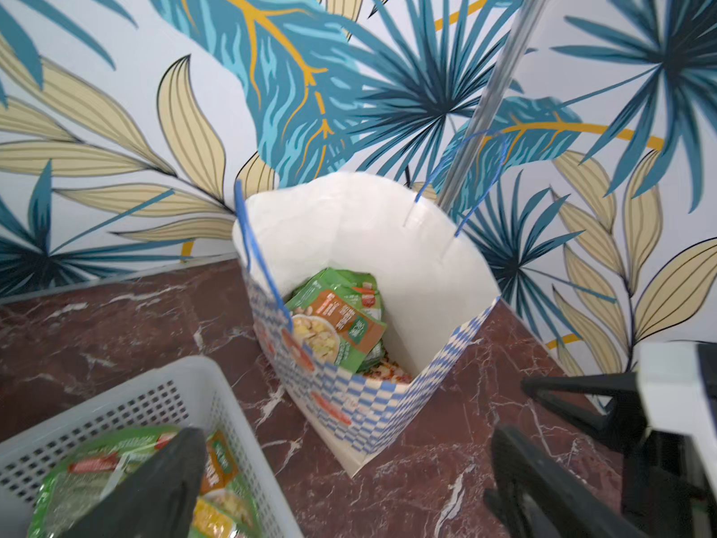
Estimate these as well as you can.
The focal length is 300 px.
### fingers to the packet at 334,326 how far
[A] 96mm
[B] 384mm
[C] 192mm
[B]

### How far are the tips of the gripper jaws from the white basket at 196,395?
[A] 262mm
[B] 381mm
[B]

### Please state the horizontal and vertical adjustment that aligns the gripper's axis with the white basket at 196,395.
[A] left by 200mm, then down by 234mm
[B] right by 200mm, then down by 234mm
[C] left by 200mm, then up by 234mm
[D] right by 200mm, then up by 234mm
[A]

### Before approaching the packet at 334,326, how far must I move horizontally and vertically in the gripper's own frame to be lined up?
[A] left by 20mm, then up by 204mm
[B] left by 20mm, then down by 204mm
[B]

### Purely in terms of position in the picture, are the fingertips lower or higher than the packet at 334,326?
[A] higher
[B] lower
[B]

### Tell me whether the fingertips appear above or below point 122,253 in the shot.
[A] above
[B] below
[B]

